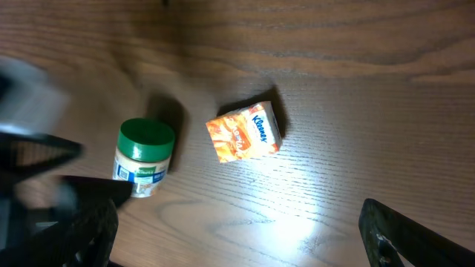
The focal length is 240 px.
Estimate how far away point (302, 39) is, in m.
0.232
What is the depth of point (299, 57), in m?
0.237
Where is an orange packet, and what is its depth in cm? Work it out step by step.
Location: (243, 130)
Endpoints: (213, 145), (276, 124)
Size in pixels = sqrt((276 - 213)^2 + (145 - 124)^2) = 66 px
Physical size ≈ 7.5 cm
Distance = focal length * physical size / size in pixels = 240 * 7.5 / 66 = 27.3 cm
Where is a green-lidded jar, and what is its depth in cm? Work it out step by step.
Location: (145, 141)
Endpoints: (116, 151), (167, 164)
Size in pixels = sqrt((167 - 116)^2 + (164 - 151)^2) = 53 px
Physical size ≈ 6.2 cm
Distance = focal length * physical size / size in pixels = 240 * 6.2 / 53 = 28.1 cm
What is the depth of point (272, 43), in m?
0.243
